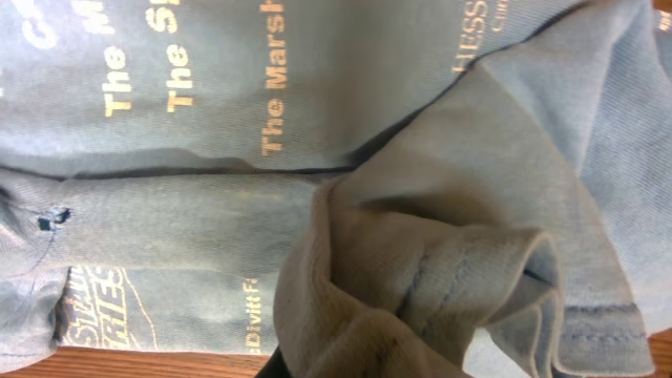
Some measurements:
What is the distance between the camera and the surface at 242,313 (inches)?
6.5 inches.

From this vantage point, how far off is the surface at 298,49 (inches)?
4.5 inches.

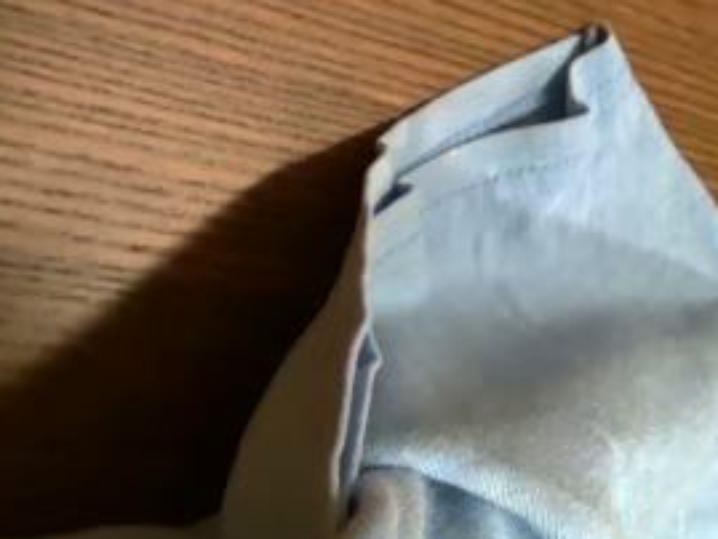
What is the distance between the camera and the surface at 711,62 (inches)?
8.8 inches.

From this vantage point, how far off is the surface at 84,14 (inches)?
6.0 inches.

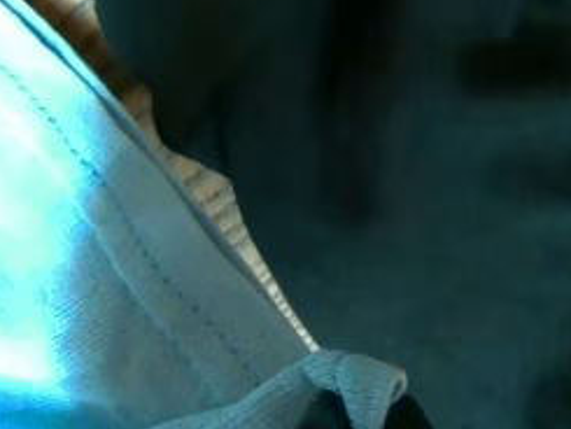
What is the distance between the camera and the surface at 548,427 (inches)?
7.0 inches.

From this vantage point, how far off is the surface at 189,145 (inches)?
5.6 inches.

